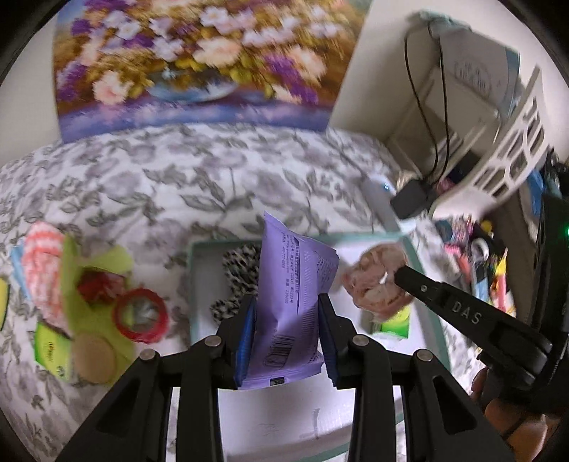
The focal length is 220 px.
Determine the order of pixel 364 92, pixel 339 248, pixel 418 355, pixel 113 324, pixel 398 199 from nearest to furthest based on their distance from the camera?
pixel 418 355, pixel 113 324, pixel 339 248, pixel 398 199, pixel 364 92

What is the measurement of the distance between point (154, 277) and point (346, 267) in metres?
0.225

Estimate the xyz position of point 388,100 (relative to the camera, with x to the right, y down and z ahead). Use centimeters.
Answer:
(27.1, -37.3, 42.8)

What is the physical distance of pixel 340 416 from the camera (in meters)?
0.172

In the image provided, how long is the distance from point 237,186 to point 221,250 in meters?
0.111

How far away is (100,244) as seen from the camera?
0.195m

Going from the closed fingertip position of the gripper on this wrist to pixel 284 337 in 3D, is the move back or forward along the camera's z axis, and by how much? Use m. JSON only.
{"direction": "back", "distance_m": 0.033}

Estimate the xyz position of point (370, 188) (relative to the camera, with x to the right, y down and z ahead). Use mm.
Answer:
(148, -95, 341)

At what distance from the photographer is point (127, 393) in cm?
4.6

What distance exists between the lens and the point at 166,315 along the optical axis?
176 millimetres

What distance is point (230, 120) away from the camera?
0.361 metres

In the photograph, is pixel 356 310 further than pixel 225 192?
No

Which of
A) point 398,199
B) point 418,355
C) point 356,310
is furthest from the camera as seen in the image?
point 398,199

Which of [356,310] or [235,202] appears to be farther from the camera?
[235,202]

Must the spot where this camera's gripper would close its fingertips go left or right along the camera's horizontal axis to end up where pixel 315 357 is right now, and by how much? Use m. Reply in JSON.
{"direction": "right", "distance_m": 0.018}

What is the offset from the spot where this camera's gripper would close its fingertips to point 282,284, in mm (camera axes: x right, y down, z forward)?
(0, -15, -23)

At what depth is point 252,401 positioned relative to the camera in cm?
16.5

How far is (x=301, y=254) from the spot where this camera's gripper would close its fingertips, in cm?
3.2

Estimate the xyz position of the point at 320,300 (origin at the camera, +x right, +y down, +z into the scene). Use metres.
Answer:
(0.019, 0.030, 0.112)

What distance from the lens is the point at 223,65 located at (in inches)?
10.56

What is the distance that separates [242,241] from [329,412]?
20.3 cm

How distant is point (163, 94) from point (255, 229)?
1.005 ft

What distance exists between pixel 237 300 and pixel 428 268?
12.51 inches

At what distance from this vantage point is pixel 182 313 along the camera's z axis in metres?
0.192

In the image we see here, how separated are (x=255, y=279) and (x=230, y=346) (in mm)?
122

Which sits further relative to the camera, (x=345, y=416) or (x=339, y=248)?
(x=339, y=248)

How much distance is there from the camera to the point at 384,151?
479 mm
